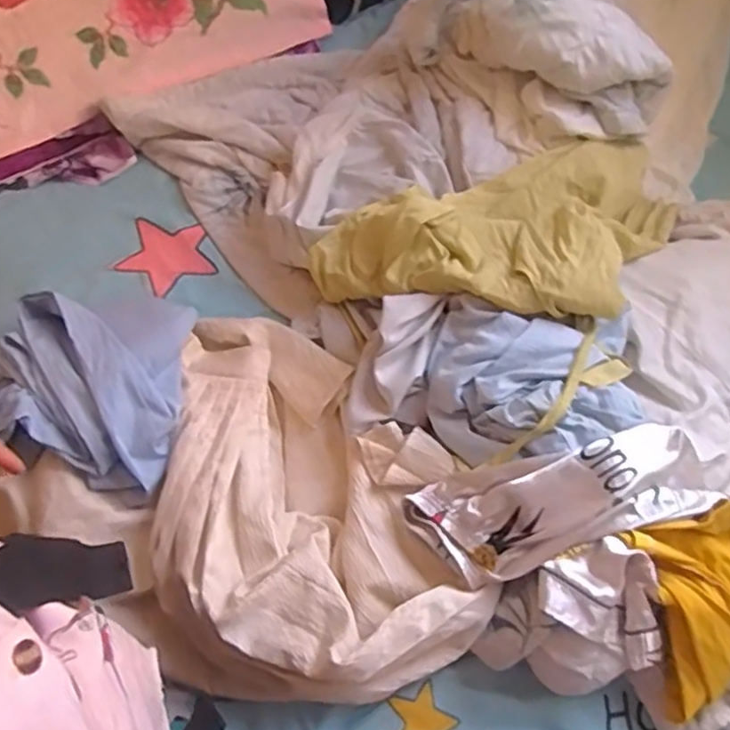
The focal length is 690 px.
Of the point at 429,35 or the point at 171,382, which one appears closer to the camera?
the point at 171,382

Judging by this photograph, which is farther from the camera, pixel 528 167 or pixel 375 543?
pixel 528 167

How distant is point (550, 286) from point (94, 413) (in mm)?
537

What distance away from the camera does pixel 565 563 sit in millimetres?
666

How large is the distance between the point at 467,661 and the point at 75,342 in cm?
57.2

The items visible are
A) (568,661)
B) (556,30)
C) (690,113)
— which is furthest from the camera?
(690,113)

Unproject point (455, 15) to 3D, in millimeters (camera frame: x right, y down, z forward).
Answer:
(119, -459, 907)

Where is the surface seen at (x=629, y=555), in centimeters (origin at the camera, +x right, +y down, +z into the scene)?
(25.0, 17.9, 65.3)

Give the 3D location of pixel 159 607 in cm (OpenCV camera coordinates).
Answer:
(-21.5, 25.4, 72.1)

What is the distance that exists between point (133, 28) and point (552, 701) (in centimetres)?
104.6

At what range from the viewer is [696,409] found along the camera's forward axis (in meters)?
0.756

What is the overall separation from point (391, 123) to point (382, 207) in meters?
0.183

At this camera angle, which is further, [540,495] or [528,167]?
[528,167]

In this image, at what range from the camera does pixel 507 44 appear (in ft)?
2.918

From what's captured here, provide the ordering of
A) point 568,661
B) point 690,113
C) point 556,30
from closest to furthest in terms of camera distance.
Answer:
point 568,661, point 556,30, point 690,113

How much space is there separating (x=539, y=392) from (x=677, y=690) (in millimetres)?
314

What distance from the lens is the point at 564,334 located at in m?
0.767

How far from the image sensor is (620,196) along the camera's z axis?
90.1 cm

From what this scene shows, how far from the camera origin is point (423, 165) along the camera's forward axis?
3.070ft

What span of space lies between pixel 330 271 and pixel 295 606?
38.7cm

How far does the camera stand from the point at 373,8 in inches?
44.46

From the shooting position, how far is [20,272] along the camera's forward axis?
95.1 centimetres

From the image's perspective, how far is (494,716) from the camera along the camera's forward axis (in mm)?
712
